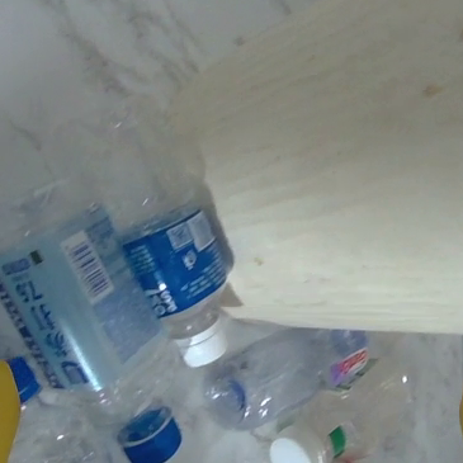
**Does the blue cap near 150,439 need a smaller clear spot on the shelf than the pale blue barcoded label near 65,284 before the robot sets it down?**
Yes.

**Which should you avoid if you want the smaller object, the blue cap near 150,439 or the pale blue barcoded label near 65,284?**
The pale blue barcoded label.

**Is it wrong to say the Pocari Sweat bottle near 164,221 isn't to the right of the pale blue barcoded label near 65,284?**
Yes.

**To carry the pale blue barcoded label near 65,284 over to the blue cap near 150,439, should the arm head toward the right side of the frame?**
Yes.

